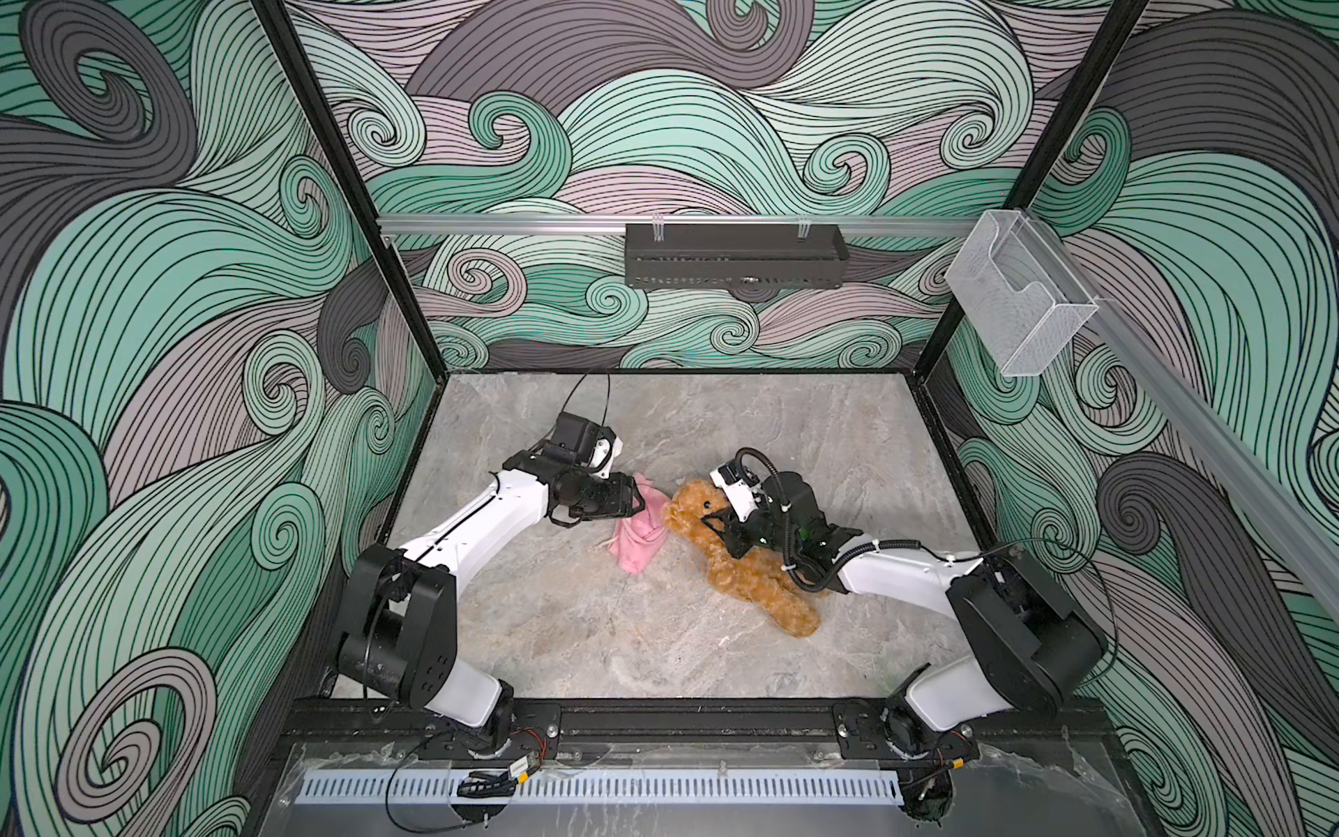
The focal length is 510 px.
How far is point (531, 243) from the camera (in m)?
1.020
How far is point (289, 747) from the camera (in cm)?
73.6
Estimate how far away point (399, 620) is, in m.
0.470
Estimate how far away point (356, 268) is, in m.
0.943
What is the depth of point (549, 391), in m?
1.203
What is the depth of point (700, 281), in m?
1.059
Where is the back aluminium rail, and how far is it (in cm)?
(797, 224), 95.2 cm
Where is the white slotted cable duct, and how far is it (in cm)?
(317, 789), 70.8 cm
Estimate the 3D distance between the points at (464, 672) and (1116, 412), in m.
0.960
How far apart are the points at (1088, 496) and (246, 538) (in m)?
1.256
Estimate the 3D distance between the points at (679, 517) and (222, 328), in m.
0.693
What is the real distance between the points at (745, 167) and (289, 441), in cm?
87.7
